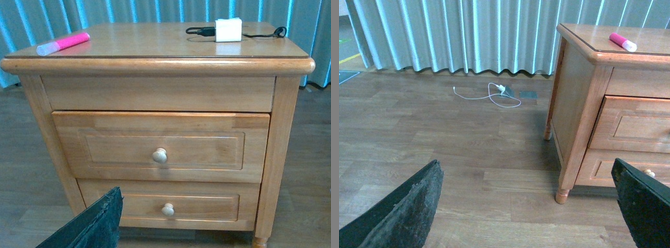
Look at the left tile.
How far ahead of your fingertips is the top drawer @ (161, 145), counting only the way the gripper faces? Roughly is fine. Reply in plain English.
The along-axis distance from the fingertips to the top drawer @ (161, 145) works out to 31 centimeters.
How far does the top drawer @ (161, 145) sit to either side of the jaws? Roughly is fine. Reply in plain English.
To line the gripper up with the top drawer @ (161, 145), it needs to move 8 centimeters left.
